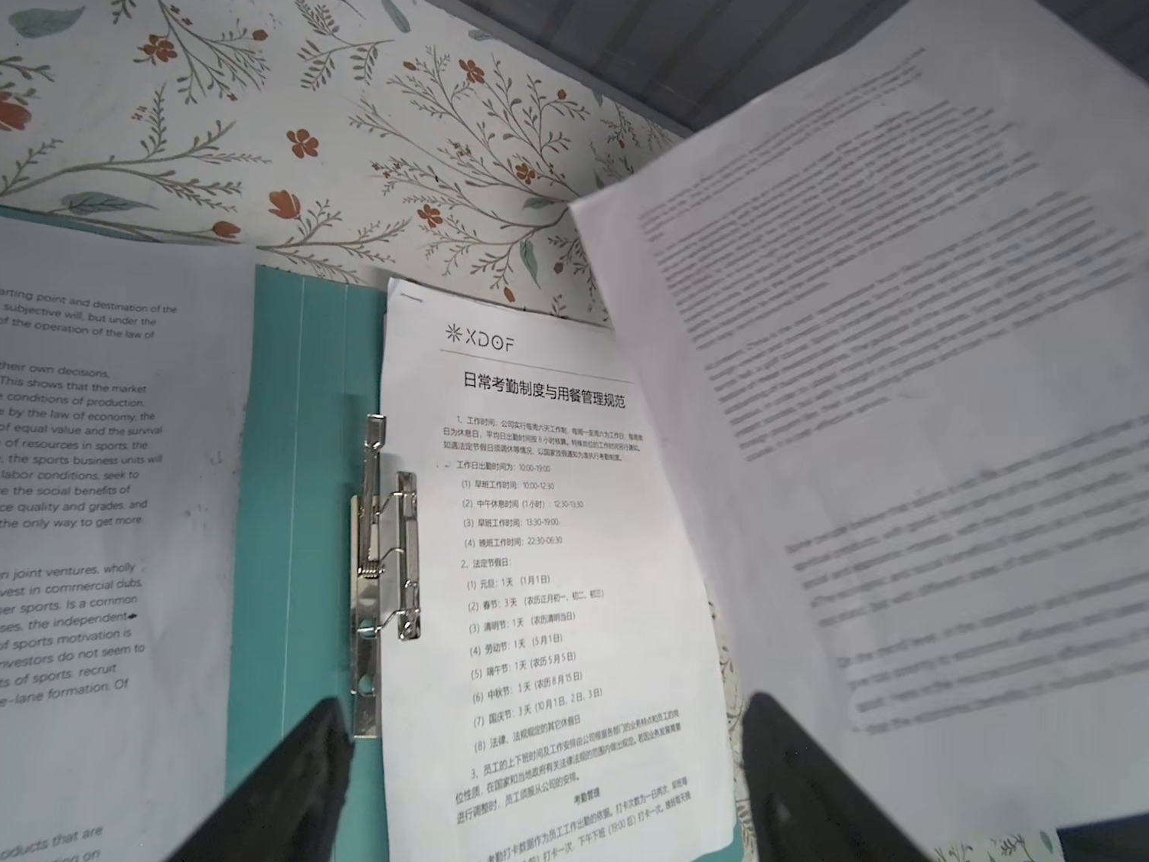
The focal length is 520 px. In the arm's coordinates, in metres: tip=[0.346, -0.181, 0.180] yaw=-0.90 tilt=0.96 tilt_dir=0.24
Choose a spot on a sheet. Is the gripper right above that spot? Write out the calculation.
Sheet: pixel (30, 361)
Spot straight below the gripper: (347, 682)
Offset right in the image: about -0.132 m
Offset up in the image: about 0.111 m
Image right, in the arm's axes = (cos(yaw), sin(yaw)) = (cos(-0.90), sin(-0.90)) = (0.622, -0.783)
Image up, in the arm's axes = (-sin(yaw), cos(yaw)) = (0.783, 0.622)
Move = offset right * image right + offset up * image up = -0.132 * (0.622, -0.783) + 0.111 * (0.783, 0.622) = (0.005, 0.172) m
New position = tip + move = (0.346, -0.181) + (0.005, 0.172) = (0.351, -0.009) m
Distance to move = sqrt(0.005^2 + 0.172^2) = 0.172 m
Lined up (within 0.02 m)? 0.172 >= 0.02, so no
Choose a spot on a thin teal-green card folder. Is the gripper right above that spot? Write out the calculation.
Thin teal-green card folder: pixel (315, 323)
Spot straight below the gripper: (347, 682)
Offset right in the image: about -0.035 m
Offset up in the image: about 0.155 m
Image right, in the arm's axes = (cos(yaw), sin(yaw)) = (cos(-0.90), sin(-0.90)) = (0.622, -0.783)
Image up, in the arm's axes = (-sin(yaw), cos(yaw)) = (0.783, 0.622)
Move = offset right * image right + offset up * image up = -0.035 * (0.622, -0.783) + 0.155 * (0.783, 0.622) = (0.100, 0.124) m
New position = tip + move = (0.346, -0.181) + (0.100, 0.124) = (0.446, -0.057) m
Distance to move = sqrt(0.100^2 + 0.124^2) = 0.159 m
Lined up (within 0.02 m)? 0.159 >= 0.02, so no
